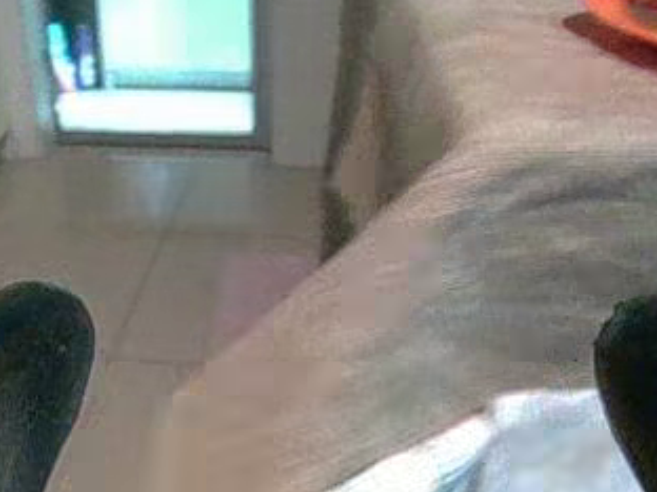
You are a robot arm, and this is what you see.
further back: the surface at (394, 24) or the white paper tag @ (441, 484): The surface at (394, 24)
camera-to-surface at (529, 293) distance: 28.5 cm
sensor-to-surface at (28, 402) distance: 8.3 cm
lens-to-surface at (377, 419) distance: 27.5 cm
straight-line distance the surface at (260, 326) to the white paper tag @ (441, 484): 8.0 cm
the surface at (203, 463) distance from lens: 28.4 cm
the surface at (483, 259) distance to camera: 27.6 cm
